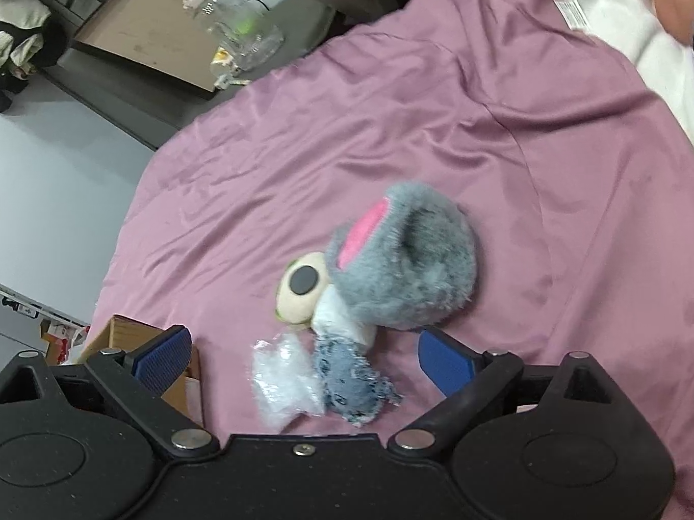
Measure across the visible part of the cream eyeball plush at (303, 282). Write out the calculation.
Actual size ≈ 5.8 cm
Edges: (284, 321), (320, 251)
Size in the image = sqrt((320 - 284)^2 + (321 - 251)^2) = 79 px
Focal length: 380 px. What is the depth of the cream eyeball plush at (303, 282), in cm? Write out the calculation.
Distance = focal length * actual size / size in the image = 380 * 5.8 / 79 = 27.9 cm
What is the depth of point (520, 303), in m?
0.188
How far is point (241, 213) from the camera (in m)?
0.410
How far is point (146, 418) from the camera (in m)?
0.061
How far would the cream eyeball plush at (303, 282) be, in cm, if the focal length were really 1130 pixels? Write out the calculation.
Distance = focal length * actual size / size in the image = 1130 * 5.8 / 79 = 83.0 cm
